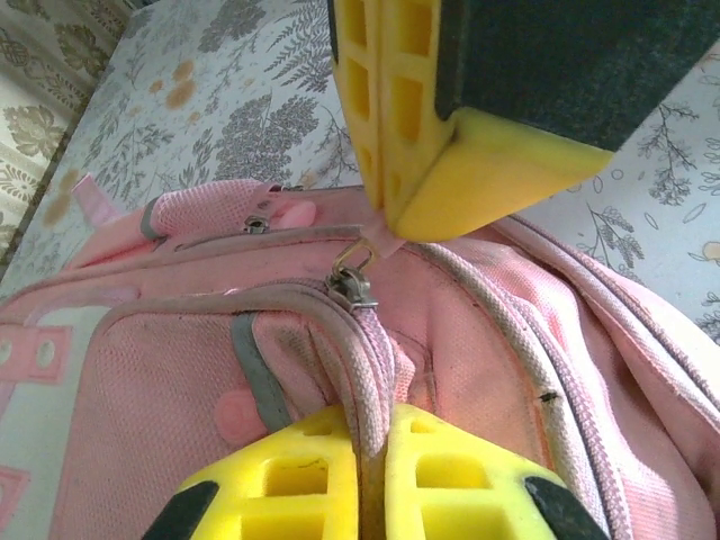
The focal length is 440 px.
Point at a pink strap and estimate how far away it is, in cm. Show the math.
Position in the image: (96, 205)
Opposite edges: (82, 211), (105, 194)
Apparent span = √((105 − 82)² + (211 − 194)²) = 29 px
True span ≈ 3.0 cm
Depth = focal length × true span ÷ apparent span = 440 × 3.0 ÷ 29 = 45.5 cm
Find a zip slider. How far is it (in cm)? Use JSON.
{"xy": [349, 286], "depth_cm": 9.4}
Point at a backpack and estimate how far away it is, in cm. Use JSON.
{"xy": [208, 321], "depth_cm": 11.6}
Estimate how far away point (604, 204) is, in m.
0.234
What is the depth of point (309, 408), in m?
0.096
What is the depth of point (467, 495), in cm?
6.0
